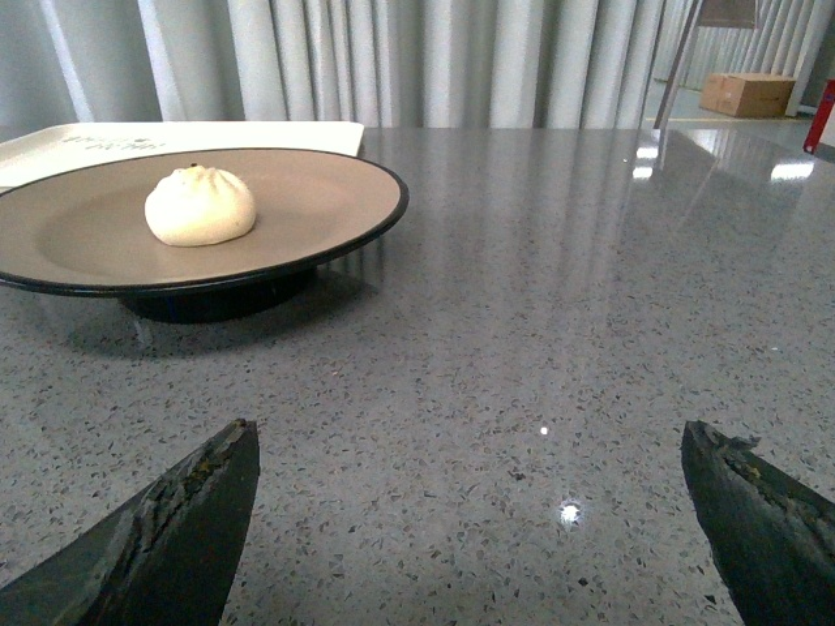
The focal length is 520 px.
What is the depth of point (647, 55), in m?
0.653
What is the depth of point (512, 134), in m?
0.652
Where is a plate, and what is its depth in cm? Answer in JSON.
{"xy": [76, 238], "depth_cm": 28.7}
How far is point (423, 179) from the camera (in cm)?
48.6
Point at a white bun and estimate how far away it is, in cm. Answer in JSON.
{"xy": [201, 205], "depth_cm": 27.3}
